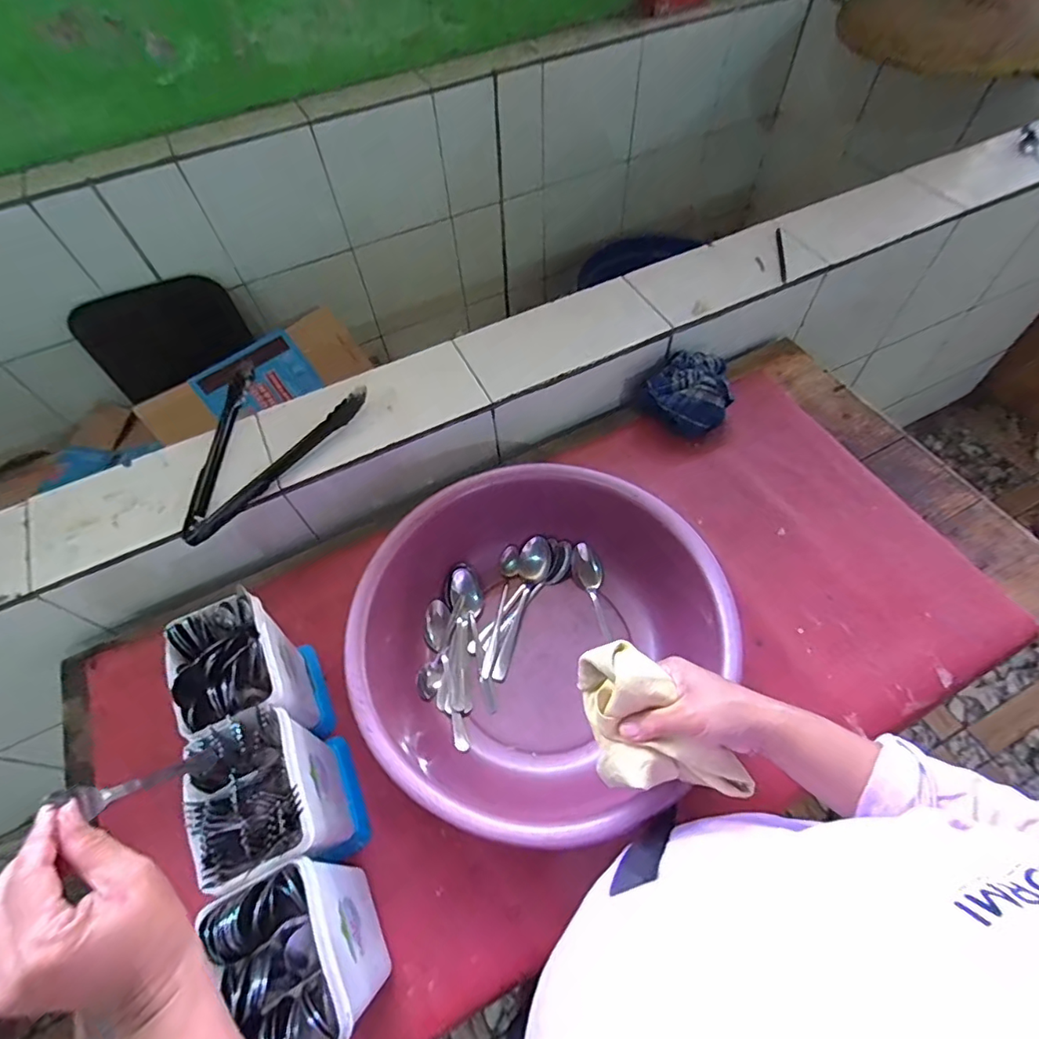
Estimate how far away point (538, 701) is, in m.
0.537
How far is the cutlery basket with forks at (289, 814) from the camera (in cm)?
51.1
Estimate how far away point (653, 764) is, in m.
0.386
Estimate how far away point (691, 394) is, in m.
0.773
